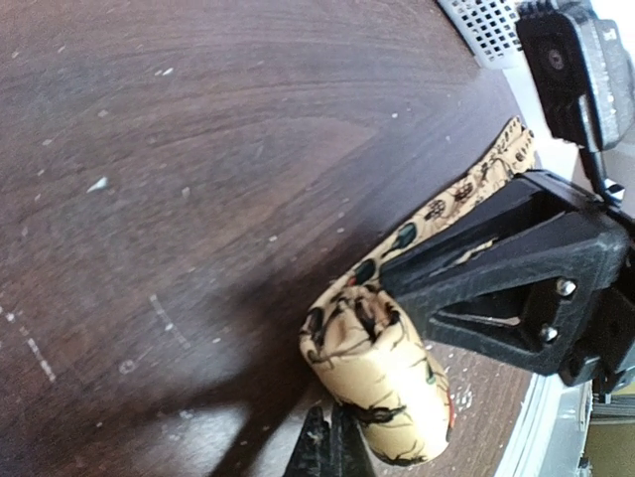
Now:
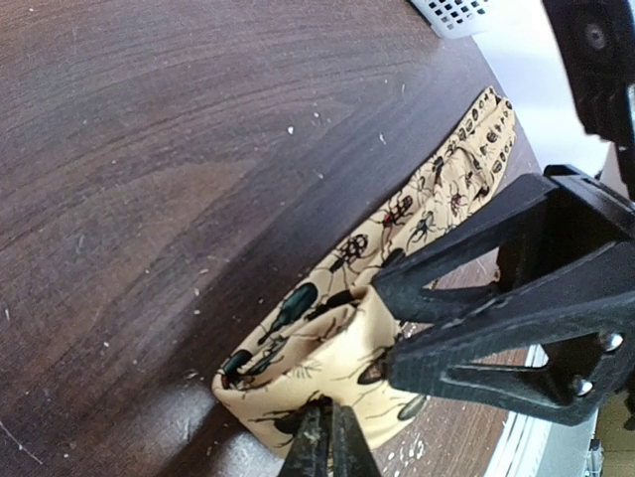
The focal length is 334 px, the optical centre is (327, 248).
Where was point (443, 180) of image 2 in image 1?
[488, 179]
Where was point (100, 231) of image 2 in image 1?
[276, 147]
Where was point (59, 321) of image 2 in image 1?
[235, 209]
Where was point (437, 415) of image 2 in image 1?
[481, 373]
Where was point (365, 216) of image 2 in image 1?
[442, 189]
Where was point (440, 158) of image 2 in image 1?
[485, 163]
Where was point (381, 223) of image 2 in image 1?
[454, 196]
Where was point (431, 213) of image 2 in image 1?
[482, 197]
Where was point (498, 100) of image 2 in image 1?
[523, 129]
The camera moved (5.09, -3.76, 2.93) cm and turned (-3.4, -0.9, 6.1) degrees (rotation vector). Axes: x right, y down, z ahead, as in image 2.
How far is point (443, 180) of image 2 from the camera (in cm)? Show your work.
In image 1: (488, 179)
Lens distortion: too large to triangulate
Estimated depth ≈ 21.4 cm
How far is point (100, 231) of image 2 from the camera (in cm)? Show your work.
In image 1: (276, 147)
Lens distortion: too large to triangulate
Estimated depth ≈ 9.0 cm
